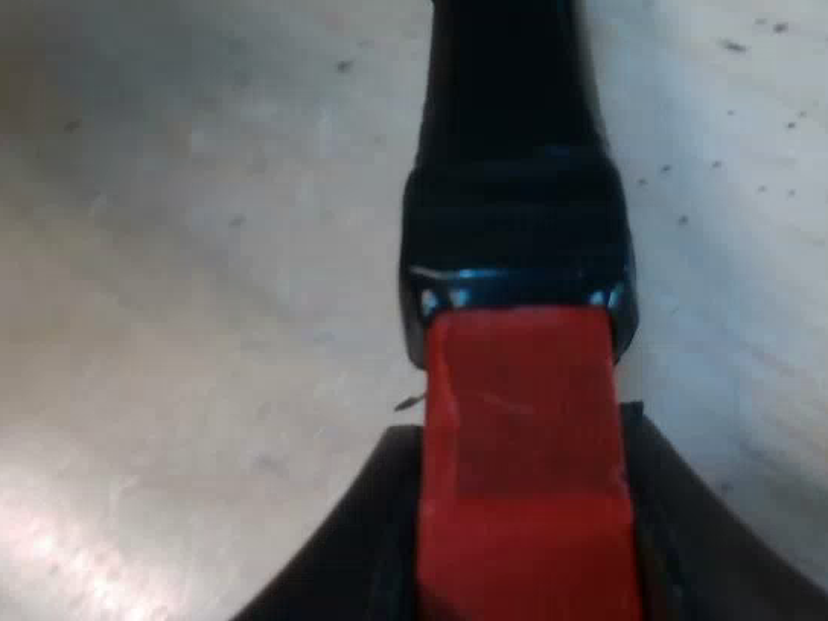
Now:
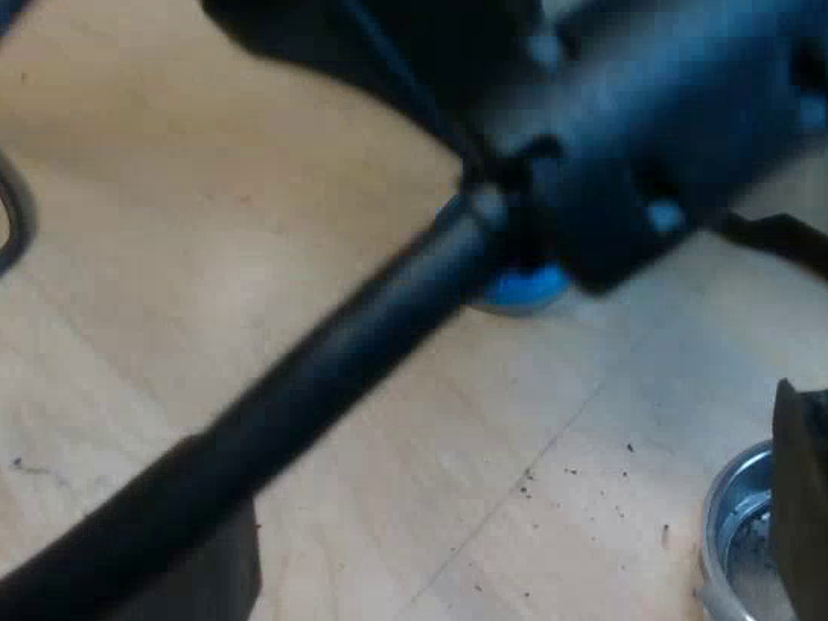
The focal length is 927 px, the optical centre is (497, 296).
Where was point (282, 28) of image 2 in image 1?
moved
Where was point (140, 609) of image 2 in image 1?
on the gripper
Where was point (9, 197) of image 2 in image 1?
out of view
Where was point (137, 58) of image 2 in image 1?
out of view
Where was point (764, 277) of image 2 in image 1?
out of view
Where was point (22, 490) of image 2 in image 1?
out of view
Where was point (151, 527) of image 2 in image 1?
on the gripper
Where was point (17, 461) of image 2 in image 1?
out of view
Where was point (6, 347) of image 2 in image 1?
out of view
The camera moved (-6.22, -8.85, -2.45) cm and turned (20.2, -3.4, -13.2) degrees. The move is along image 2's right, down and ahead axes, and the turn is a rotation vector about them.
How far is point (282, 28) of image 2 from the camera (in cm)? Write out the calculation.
Match in image 1: it moved, so can't triangulate
Depth by eye ≈ 15.0 cm
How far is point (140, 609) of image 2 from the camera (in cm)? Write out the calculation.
Match in image 1: it moves with the camera, so can't triangulate
Depth by eye ≈ 7.6 cm
